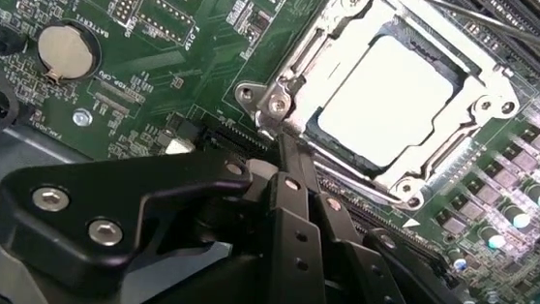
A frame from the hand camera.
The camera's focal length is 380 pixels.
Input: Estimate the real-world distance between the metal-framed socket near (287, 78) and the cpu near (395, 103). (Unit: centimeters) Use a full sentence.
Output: The segment joining the metal-framed socket and the cpu has a length of 4.4 cm.
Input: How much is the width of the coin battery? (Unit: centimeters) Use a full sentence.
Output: The breadth of the coin battery is about 2.4 cm.
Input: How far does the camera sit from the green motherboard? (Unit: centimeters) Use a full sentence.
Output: The distance from the camera to the green motherboard is 14.5 cm.
